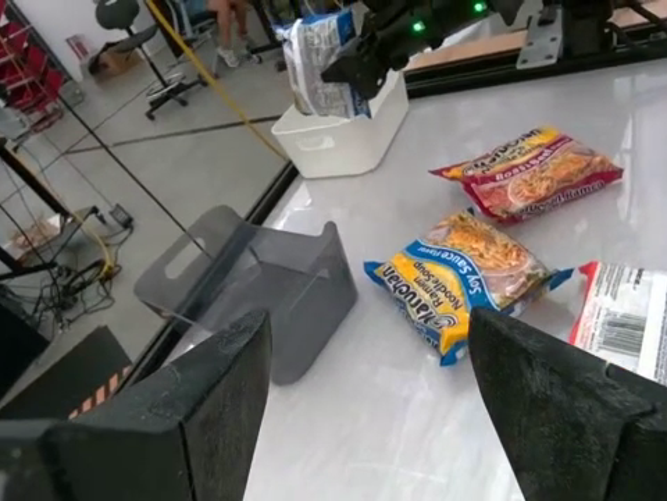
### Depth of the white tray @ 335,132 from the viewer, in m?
0.56 m.

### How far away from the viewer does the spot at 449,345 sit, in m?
0.32 m.

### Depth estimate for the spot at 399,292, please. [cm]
38 cm.

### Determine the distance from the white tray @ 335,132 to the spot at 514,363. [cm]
50 cm.

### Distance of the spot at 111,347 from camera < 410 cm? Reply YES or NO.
YES.

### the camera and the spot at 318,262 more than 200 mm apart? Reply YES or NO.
YES.

